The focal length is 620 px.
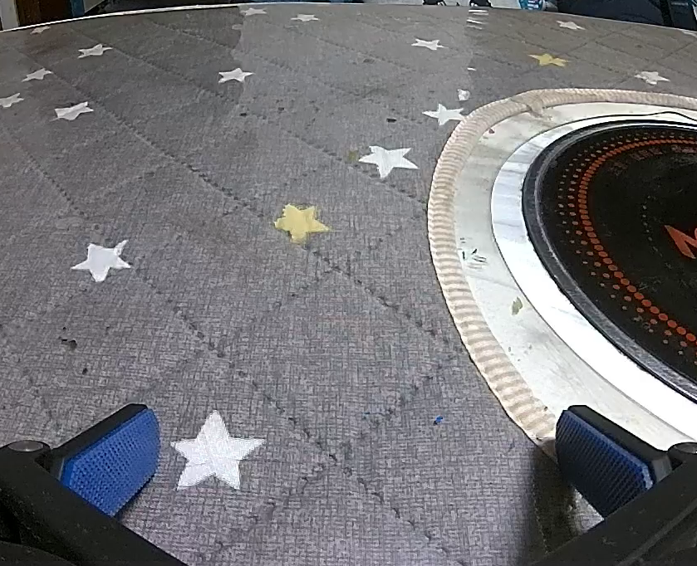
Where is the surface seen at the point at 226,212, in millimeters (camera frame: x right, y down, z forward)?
(-49, -28, 249)

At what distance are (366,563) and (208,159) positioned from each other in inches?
8.16

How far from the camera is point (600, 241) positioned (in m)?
0.231

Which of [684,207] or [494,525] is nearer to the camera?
[494,525]

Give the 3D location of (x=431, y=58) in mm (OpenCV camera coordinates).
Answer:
(55, -148, 397)

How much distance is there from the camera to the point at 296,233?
23.7 centimetres

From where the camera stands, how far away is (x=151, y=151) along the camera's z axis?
0.296 meters

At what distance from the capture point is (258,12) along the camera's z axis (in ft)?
1.683

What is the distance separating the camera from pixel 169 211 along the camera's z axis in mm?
251

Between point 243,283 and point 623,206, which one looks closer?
point 243,283

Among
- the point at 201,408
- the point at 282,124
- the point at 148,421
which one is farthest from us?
the point at 282,124

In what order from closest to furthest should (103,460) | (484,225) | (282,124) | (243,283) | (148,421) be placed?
(103,460), (148,421), (243,283), (484,225), (282,124)

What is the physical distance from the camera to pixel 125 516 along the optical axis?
0.142 m

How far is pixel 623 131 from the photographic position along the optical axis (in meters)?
0.310

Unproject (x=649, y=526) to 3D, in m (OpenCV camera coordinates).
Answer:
(0.040, 0.033, 0.073)

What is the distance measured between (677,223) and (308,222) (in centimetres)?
15.4

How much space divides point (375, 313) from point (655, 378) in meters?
0.092

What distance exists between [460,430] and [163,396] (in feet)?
0.274

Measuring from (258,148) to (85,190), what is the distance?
84 mm

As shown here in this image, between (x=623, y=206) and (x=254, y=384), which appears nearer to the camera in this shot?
(x=254, y=384)

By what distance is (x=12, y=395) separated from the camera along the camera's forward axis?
0.171m

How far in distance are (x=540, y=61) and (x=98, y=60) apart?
0.318 meters

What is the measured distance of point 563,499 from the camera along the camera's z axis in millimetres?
145
